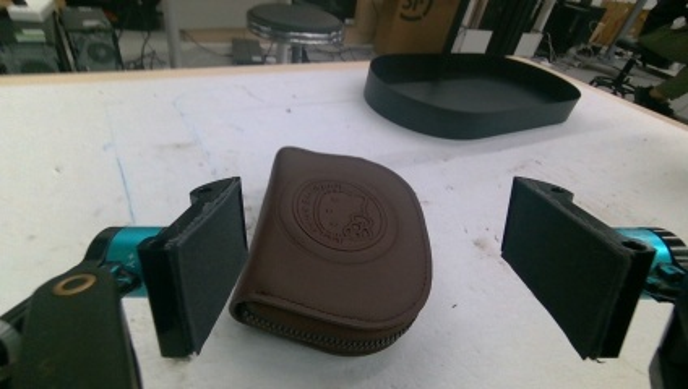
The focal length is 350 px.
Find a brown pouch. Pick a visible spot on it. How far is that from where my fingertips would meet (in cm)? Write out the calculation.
Where the fingertips would meet: pixel (374, 217), depth ≈ 11.4 cm
Brown pouch: pixel (341, 250), depth ≈ 16.0 cm
Forward = object depth - fingertip depth = 16.0 - 11.4 = 4.6 cm
Right of the fingertips ≈ -1.1 cm
Down from the fingertips ≈ 1.8 cm
Distance = √(forward² + right² + down²) = √(4.6² + (-1.1)² + 1.8²) = 5.1 cm
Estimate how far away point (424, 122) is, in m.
0.33
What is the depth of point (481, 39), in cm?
210.2
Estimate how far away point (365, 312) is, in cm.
14.3
